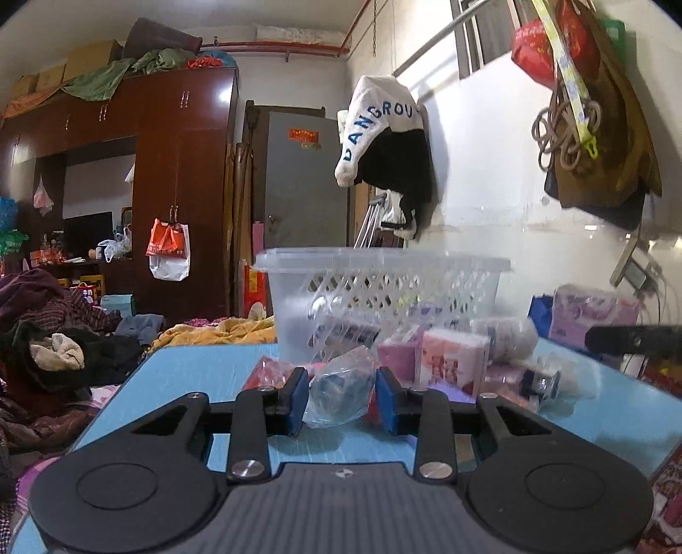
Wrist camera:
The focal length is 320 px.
Now find how far the wall near (469, 170) is from the blue table near (192, 370).
1.21 m
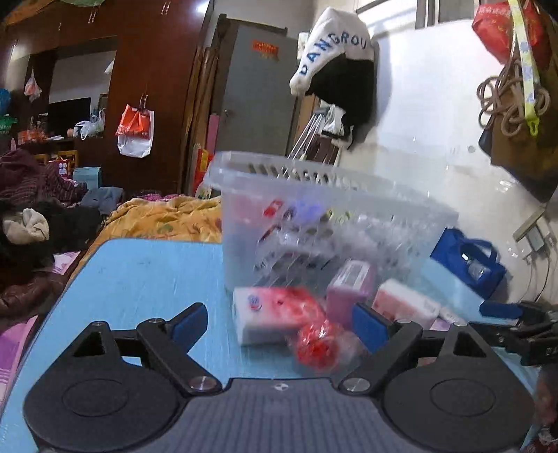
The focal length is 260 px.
Now find how far the translucent white basket near (331, 209) is from the yellow blanket near (167, 216).
0.96 m
